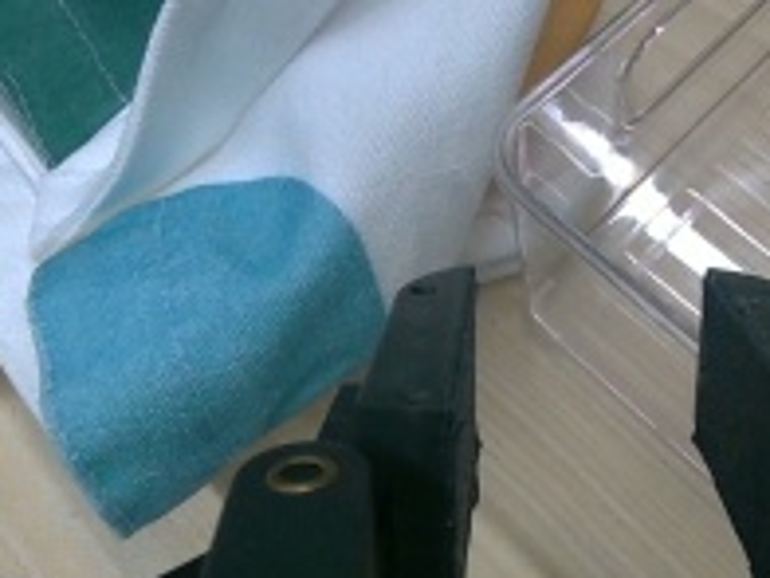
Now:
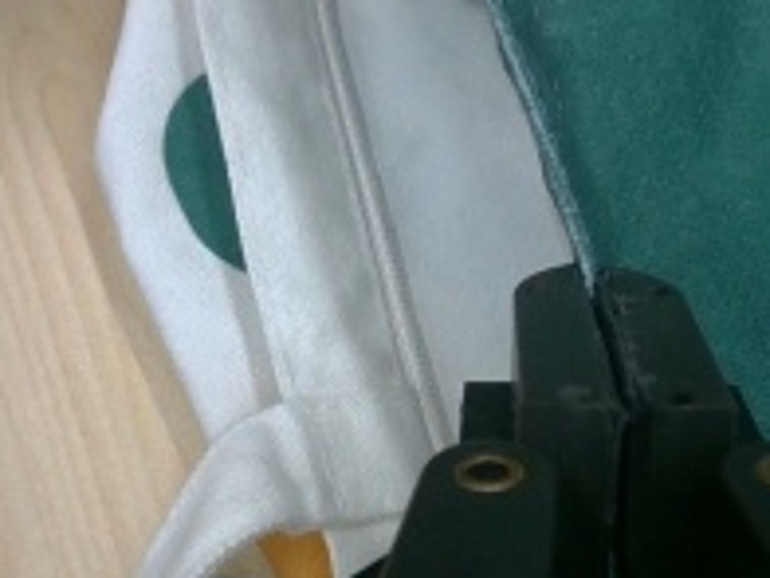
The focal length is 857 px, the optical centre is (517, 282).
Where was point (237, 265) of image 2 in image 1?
out of view
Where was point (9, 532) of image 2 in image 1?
out of view
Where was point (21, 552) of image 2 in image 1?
out of view
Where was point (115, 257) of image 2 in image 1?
out of view
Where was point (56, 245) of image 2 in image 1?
out of view
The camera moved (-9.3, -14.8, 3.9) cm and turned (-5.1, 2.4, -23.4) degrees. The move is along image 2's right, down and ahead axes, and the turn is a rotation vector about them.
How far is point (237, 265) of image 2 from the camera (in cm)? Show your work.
In image 1: out of view, so can't triangulate
Depth ≈ 16.5 cm
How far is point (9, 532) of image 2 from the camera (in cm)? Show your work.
In image 1: out of view, so can't triangulate
Depth ≈ 17.2 cm
